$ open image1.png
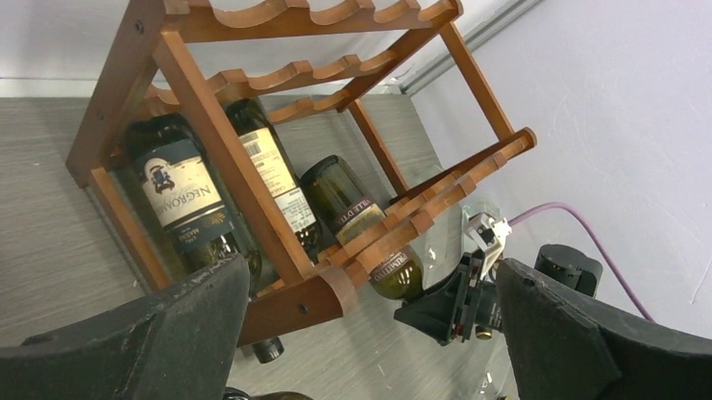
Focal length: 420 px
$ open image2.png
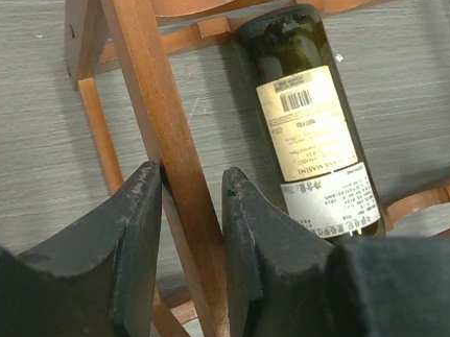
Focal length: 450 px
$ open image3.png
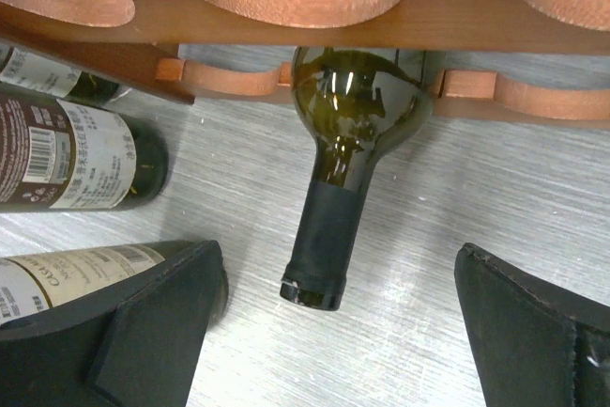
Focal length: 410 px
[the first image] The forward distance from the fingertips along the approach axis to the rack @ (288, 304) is 5 cm.
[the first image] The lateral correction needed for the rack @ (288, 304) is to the left.
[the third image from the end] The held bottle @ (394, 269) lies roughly 38 cm from the fingertips.
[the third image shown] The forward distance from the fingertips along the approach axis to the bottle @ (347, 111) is 7 cm.
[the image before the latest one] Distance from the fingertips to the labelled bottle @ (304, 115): 21 cm.
